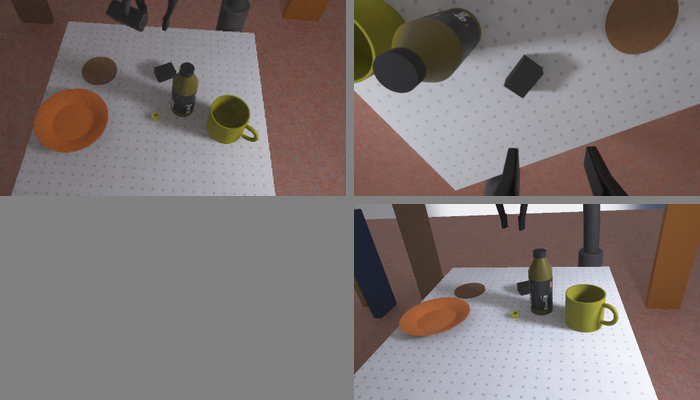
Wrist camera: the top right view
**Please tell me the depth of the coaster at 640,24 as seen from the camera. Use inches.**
It's about 10.6 inches away.

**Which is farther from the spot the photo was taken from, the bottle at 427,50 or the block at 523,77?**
The block is further away.

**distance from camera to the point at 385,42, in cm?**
Somewhere near 23.2 centimeters.

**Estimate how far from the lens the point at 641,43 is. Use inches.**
The camera is 11.1 inches from the point at 641,43.

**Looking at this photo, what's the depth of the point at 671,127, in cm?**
Roughly 123.5 centimeters.

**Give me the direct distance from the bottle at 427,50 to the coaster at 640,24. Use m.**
Approximately 0.261 meters.

